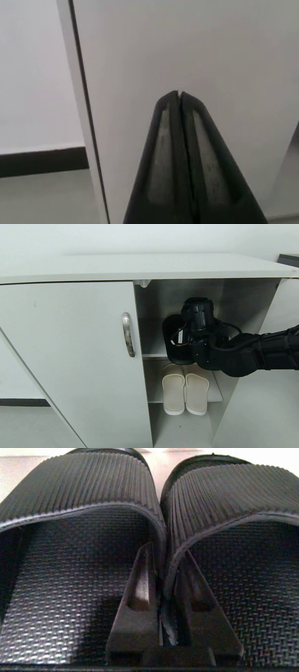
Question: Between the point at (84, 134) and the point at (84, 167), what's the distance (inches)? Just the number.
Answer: 19

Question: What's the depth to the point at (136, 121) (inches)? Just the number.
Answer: 14

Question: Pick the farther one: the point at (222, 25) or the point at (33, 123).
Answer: point at (33, 123)

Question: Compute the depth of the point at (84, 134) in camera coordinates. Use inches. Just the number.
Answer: 13

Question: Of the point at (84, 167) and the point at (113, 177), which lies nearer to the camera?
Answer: point at (113, 177)

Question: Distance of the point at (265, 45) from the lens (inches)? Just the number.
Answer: 12

